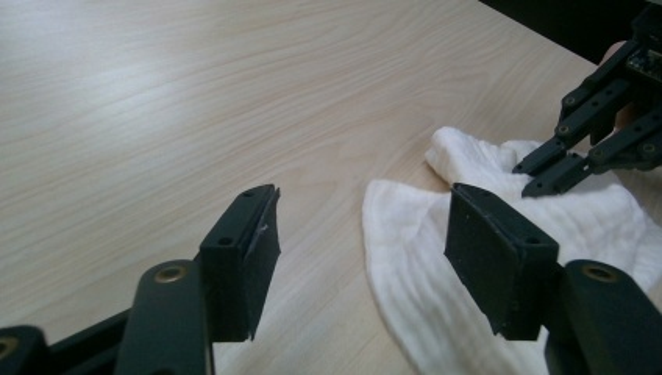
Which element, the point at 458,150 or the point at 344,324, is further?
the point at 458,150

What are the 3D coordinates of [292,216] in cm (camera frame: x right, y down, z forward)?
(-2.1, 1.6, 18.7)

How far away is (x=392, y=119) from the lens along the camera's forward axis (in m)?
0.262

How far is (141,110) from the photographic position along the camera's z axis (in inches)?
8.30

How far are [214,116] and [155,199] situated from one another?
72 millimetres

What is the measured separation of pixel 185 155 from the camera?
0.646ft

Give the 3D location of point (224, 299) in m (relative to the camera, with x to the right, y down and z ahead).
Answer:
(-0.023, 0.023, 0.071)

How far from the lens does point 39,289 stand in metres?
0.138

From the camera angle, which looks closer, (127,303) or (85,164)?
(127,303)

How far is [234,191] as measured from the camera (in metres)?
0.189

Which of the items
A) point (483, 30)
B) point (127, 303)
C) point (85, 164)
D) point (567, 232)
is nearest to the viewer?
point (127, 303)

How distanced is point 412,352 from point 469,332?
0.100 ft

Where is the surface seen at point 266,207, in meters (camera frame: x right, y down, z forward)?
(-0.017, 0.005, 0.090)

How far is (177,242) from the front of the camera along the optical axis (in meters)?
0.163

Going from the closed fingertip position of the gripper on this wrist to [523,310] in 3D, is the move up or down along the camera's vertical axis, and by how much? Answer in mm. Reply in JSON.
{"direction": "down", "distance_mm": 18}

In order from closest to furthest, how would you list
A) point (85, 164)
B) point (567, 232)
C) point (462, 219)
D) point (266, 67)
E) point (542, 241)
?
point (542, 241), point (462, 219), point (85, 164), point (567, 232), point (266, 67)

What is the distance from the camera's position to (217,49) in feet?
0.884

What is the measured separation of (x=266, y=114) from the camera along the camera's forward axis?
9.20 inches

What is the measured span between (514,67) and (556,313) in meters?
0.378

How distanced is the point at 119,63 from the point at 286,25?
149 mm

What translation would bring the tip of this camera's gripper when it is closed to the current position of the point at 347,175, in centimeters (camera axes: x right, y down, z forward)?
(0.1, -1.5, 10.2)

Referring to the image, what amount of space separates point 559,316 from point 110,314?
15.6cm

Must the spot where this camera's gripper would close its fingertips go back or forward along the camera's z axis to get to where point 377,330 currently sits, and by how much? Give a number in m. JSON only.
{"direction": "forward", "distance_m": 0.045}

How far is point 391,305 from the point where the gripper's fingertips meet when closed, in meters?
0.075

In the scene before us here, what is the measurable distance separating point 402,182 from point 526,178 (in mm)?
82

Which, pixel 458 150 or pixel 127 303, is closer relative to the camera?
pixel 127 303

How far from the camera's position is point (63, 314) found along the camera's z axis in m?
0.135
